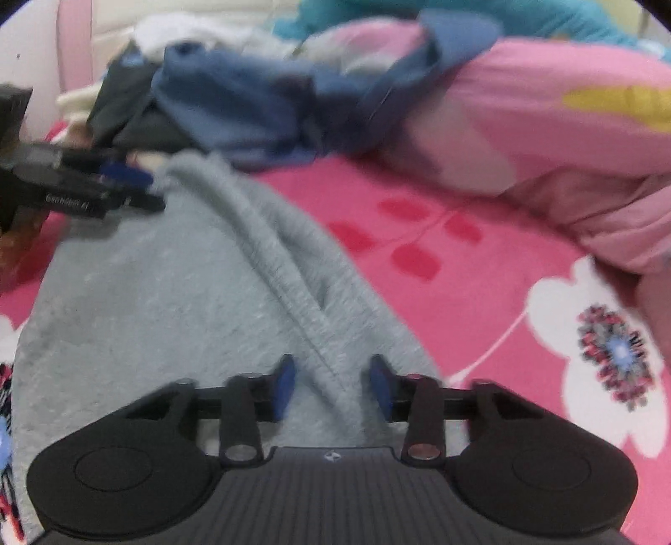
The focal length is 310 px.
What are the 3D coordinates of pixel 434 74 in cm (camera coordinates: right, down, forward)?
(10.1, -21.3, 24.9)

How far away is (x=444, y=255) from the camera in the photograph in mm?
293

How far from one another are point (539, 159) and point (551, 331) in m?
0.207

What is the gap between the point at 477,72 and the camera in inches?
9.09

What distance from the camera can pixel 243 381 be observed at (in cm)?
9.4

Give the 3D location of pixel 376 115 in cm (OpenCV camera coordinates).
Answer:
(4.8, -19.4, 31.5)

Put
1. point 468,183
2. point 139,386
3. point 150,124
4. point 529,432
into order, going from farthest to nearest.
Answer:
point 468,183
point 150,124
point 139,386
point 529,432

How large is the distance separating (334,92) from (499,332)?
13.10 inches

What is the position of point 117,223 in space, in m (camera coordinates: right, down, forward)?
(-0.195, -0.057, 0.227)

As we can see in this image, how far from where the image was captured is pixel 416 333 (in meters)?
0.223

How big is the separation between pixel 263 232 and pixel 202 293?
57 millimetres

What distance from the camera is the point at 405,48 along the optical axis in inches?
11.47

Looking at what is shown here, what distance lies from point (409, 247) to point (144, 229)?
0.245m

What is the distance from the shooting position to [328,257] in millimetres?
204

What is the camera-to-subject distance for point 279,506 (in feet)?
0.142

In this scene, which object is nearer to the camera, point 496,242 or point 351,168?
point 496,242

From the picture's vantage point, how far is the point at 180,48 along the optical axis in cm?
25.4

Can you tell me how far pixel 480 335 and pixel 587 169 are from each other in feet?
0.934

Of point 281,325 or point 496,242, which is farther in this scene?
point 496,242

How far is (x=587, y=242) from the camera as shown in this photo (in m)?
0.301

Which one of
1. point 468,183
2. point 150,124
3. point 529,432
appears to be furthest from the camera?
point 468,183

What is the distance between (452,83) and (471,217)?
16.1 centimetres

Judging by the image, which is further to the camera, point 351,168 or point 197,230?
point 351,168
